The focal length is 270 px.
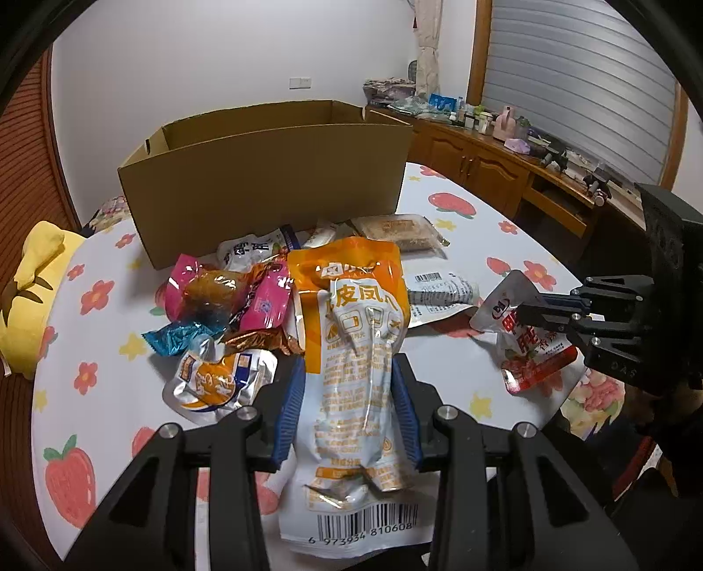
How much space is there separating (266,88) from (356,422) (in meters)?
2.13

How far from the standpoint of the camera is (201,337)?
6.94 inches

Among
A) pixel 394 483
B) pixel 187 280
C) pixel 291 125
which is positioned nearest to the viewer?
pixel 394 483

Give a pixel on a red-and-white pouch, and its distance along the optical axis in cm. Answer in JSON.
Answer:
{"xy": [523, 347], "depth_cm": 17.5}

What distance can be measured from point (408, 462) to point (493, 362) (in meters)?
0.14

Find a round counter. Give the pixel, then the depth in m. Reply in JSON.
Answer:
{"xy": [448, 352], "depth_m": 0.199}

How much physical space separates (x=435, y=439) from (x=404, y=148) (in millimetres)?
287

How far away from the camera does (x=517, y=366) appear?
0.18 meters

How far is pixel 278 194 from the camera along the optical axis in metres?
0.25

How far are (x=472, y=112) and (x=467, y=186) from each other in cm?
62.1

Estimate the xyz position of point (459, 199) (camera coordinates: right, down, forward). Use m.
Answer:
(0.180, -0.151, 0.400)

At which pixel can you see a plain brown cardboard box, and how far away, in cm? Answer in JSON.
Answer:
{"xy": [268, 180], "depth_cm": 23.1}

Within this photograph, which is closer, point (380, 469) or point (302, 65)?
point (380, 469)

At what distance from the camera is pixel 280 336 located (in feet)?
0.57

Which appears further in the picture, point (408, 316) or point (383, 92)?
point (383, 92)

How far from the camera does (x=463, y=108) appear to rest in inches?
56.79

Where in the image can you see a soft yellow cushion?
(31, 290)

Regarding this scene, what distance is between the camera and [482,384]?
0.18 m

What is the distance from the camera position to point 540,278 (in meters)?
0.28

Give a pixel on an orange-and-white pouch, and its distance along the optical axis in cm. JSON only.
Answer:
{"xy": [358, 352], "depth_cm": 11.1}

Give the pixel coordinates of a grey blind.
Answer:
(576,84)

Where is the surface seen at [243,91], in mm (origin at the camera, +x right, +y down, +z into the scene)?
(-752, -1411, 1409)

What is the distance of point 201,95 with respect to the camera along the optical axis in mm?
1271
